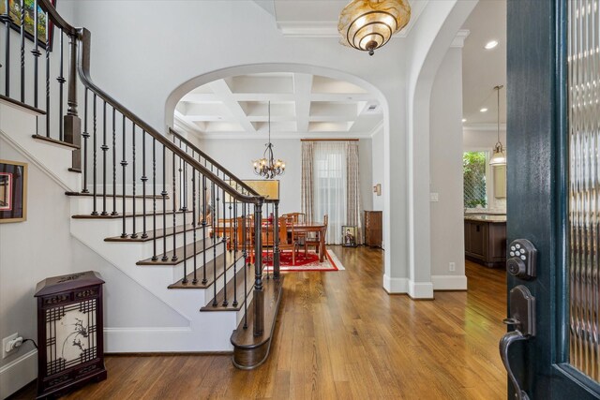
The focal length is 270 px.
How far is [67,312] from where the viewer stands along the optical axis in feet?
5.39

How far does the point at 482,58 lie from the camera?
3838 millimetres

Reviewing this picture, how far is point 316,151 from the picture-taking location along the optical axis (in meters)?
7.27

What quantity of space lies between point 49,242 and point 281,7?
309cm

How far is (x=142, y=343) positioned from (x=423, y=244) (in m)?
2.96

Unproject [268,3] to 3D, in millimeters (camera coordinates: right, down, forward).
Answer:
(-368, -2310, 3137)

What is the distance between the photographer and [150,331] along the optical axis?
2.06 m

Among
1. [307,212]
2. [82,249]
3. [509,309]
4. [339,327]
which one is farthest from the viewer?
[307,212]

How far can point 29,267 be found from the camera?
5.65ft

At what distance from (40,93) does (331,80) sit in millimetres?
3943

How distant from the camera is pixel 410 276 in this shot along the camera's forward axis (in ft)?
10.6

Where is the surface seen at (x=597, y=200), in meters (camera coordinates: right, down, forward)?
(0.50, 0.00, 0.45)

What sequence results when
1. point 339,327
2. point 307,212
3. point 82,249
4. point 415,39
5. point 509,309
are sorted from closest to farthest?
1. point 509,309
2. point 82,249
3. point 339,327
4. point 415,39
5. point 307,212

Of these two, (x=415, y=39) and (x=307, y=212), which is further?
(x=307, y=212)

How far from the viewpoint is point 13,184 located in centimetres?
162

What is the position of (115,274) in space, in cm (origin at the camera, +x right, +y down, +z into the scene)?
(-142, 57, 206)

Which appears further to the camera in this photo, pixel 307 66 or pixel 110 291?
pixel 307 66

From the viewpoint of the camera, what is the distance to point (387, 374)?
1802 mm

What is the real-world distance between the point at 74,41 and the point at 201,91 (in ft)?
8.28

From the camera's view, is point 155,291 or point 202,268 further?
point 202,268

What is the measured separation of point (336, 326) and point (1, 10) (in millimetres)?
4353

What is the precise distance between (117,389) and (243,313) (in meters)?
0.93

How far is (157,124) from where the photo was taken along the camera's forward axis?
3191 millimetres
